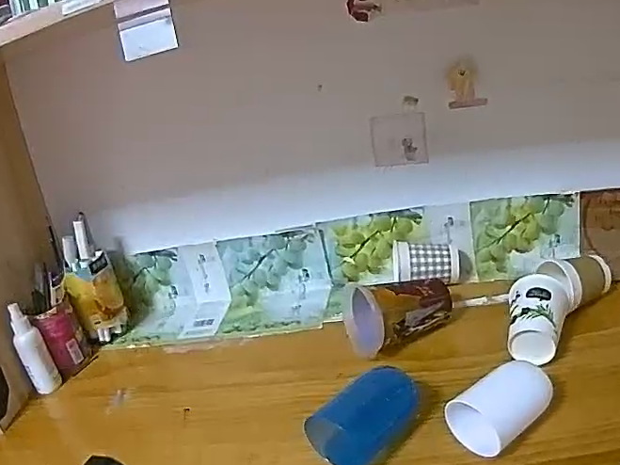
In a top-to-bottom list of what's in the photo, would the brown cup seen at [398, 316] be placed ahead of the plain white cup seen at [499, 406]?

yes

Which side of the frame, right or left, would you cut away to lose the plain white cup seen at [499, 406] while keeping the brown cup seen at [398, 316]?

right

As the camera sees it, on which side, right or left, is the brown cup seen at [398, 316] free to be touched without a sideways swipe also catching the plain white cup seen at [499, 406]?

left

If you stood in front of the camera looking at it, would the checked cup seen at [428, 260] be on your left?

yes

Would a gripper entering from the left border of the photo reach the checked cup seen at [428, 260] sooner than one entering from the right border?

no

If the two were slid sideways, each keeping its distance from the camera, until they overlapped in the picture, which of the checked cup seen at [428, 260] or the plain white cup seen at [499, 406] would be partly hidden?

the checked cup

